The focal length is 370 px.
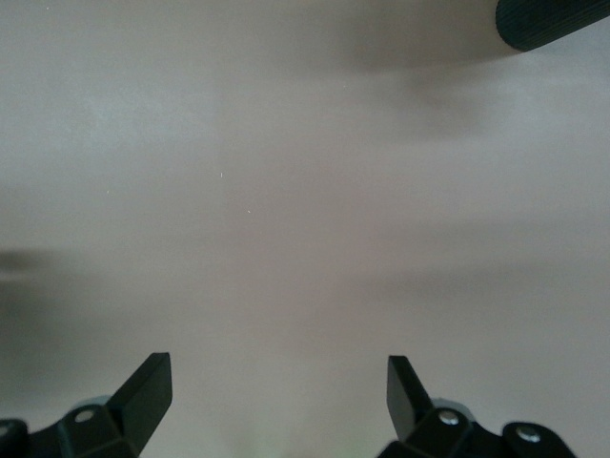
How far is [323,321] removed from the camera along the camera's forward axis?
594 mm

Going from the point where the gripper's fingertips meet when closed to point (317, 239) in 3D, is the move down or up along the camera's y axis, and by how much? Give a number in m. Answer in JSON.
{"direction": "up", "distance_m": 0.047}

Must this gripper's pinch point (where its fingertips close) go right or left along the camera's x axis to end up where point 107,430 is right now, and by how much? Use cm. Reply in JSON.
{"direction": "left", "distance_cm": 4.4}

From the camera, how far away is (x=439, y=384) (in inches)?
24.46

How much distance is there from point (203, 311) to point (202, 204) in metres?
0.172

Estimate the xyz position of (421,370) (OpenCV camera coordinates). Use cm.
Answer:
(19.2, 23.5, 61.6)

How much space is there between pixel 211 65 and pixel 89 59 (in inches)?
6.69

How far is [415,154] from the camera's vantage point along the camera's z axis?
1.783 feet

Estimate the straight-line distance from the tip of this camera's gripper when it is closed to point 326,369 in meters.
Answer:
0.482

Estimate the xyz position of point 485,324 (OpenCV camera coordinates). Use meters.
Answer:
(0.292, 0.155, 0.601)

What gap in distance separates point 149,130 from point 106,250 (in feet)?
0.645

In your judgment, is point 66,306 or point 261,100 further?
point 66,306

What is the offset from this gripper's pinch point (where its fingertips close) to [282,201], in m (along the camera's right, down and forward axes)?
(-0.026, -0.103, 0.391)

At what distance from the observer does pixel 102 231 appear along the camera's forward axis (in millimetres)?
558

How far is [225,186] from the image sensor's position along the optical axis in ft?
1.799

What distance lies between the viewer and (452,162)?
0.547 metres

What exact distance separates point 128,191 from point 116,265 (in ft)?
0.390

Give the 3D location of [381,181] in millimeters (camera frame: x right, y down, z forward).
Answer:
(111, -73, 551)

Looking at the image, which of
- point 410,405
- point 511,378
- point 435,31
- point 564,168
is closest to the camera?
point 410,405

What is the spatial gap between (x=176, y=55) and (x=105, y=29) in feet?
0.334

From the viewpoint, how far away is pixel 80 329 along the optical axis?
590 mm

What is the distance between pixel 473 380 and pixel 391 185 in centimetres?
36.3

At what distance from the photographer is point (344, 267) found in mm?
577

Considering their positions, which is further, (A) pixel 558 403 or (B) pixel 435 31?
(A) pixel 558 403

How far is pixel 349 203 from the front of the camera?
0.557 m

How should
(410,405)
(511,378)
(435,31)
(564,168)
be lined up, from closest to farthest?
1. (410,405)
2. (435,31)
3. (564,168)
4. (511,378)
